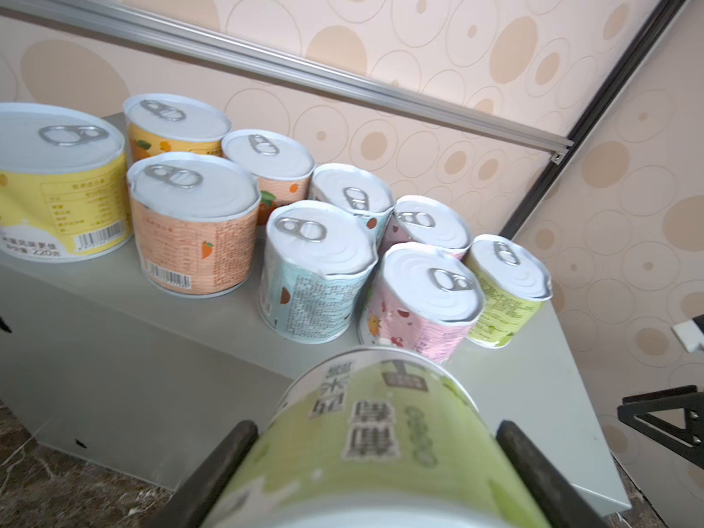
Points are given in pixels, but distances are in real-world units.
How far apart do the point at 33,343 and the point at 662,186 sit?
99.9cm

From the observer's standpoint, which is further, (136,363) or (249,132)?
(249,132)

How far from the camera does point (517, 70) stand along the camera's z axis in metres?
0.60

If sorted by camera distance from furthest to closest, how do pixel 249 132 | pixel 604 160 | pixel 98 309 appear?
pixel 604 160
pixel 249 132
pixel 98 309

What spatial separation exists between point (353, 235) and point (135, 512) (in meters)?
0.45

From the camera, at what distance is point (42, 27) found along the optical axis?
384 millimetres

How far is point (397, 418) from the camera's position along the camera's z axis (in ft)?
0.22

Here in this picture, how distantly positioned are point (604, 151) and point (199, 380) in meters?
0.95

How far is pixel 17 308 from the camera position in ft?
0.68

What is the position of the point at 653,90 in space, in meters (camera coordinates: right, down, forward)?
(0.672, -0.362, 0.621)

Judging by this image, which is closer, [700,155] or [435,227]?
[435,227]

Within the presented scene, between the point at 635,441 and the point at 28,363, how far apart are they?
1046 millimetres

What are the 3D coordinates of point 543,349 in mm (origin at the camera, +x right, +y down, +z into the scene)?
(182, 76, 272)

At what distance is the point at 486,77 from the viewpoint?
23.26 inches

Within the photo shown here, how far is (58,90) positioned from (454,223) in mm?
530

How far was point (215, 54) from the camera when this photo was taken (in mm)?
420

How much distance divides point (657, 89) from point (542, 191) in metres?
0.30

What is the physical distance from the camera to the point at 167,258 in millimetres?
188

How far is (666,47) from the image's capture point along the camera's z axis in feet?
1.97

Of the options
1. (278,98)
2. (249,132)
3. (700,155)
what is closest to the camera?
(249,132)

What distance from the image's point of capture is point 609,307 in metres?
0.70

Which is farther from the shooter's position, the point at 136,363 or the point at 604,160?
the point at 604,160

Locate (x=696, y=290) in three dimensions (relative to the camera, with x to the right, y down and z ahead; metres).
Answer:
(0.704, 0.051, 0.560)
